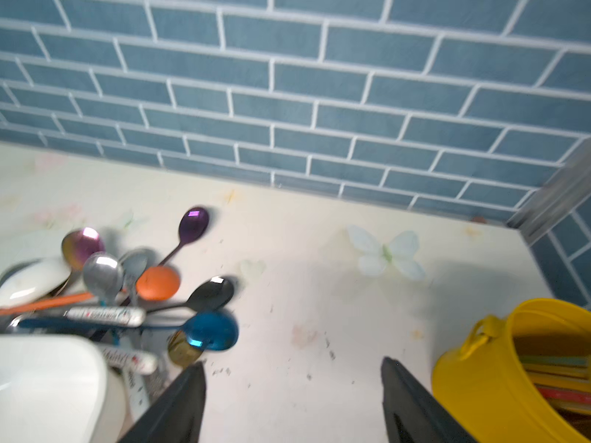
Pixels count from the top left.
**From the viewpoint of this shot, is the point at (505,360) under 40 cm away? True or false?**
true

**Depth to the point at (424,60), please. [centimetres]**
30.9 cm

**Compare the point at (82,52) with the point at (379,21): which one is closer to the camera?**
the point at (379,21)

